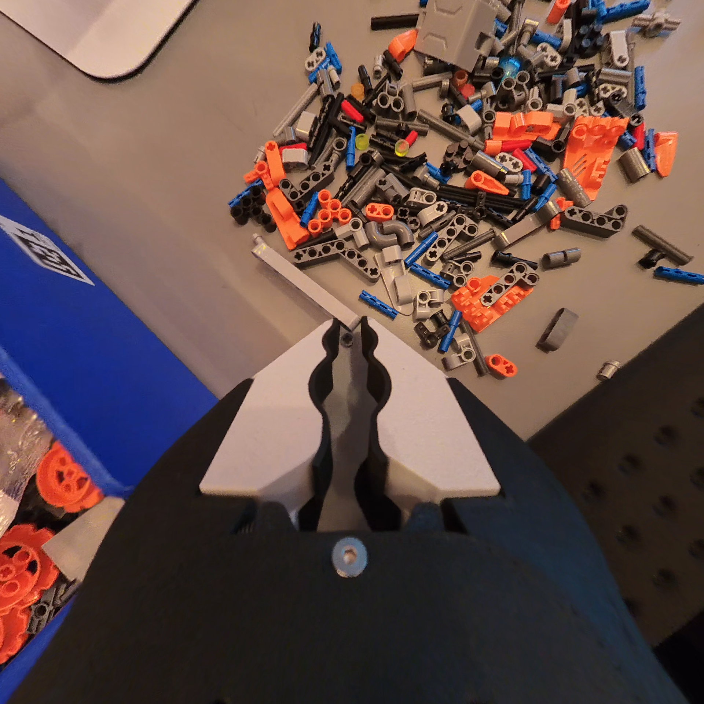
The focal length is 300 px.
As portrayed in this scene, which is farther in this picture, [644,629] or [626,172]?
[626,172]

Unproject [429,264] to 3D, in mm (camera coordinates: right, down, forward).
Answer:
(44, -50, 168)

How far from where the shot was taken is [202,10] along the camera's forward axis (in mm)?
186

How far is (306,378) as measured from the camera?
0.311 feet

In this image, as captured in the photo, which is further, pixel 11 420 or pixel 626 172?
pixel 626 172

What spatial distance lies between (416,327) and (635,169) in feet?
0.480

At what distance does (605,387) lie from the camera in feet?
0.506

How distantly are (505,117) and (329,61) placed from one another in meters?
0.107

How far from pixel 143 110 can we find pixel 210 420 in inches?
8.62

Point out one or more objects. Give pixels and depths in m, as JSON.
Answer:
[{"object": "short blue ridged pin", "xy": [379, 303], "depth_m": 0.165}, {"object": "blue cardboard box", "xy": [76, 343], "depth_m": 0.101}, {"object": "black perforated mat", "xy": [628, 438], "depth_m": 0.140}, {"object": "grey tabletop", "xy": [152, 171], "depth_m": 0.182}]

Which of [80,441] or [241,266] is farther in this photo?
[241,266]

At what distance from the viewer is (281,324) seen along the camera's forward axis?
0.565 feet

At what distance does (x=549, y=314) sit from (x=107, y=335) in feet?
0.714

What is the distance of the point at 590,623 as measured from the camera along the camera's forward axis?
45 millimetres

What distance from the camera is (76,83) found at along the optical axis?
18.7 cm

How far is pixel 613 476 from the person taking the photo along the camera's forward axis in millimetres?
139

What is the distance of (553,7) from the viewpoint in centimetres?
17.4

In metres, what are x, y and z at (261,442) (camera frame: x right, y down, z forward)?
(-0.022, 0.023, 0.073)
